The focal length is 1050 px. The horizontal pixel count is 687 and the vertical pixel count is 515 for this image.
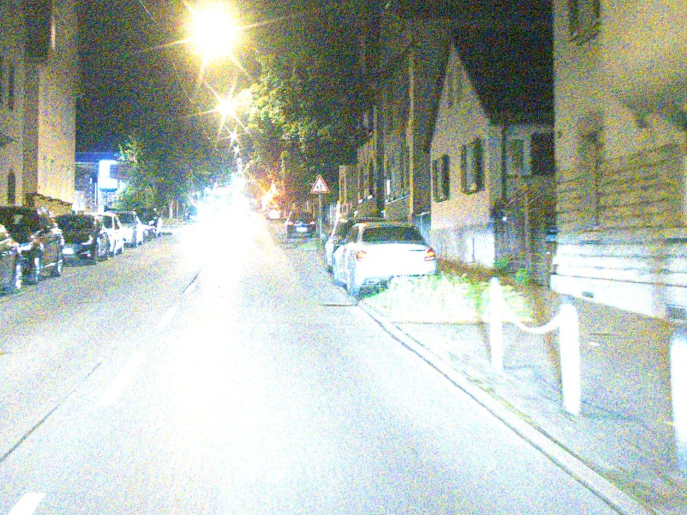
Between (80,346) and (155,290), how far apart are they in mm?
9090

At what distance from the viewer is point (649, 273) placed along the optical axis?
16.8 metres

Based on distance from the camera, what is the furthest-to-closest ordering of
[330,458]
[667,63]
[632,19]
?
[632,19]
[667,63]
[330,458]

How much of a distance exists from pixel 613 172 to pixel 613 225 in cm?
87

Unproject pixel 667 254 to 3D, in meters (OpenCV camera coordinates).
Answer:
(4.88, -0.05, 16.17)

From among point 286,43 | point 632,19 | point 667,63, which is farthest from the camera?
point 286,43

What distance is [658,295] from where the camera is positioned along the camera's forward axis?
53.3 feet

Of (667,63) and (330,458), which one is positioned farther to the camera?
(667,63)

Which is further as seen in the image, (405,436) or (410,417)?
(410,417)

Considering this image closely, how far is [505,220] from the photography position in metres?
26.6

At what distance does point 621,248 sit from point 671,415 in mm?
10034

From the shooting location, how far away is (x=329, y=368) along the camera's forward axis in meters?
11.1

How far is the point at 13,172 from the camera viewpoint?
37.2 meters

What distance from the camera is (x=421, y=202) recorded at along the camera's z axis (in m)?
39.1

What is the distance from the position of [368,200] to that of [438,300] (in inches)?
1548

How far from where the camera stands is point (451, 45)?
1257 inches

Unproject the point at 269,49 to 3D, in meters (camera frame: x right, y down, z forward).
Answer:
(-3.15, -8.45, 44.28)

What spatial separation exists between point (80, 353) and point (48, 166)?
112 ft

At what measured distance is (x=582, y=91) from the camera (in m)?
20.0

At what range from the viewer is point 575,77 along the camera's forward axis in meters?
20.4

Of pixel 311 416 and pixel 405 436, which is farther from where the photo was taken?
pixel 311 416

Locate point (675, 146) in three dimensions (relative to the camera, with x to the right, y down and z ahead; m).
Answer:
(4.95, -1.59, 15.93)

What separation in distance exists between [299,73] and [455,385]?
3235 cm
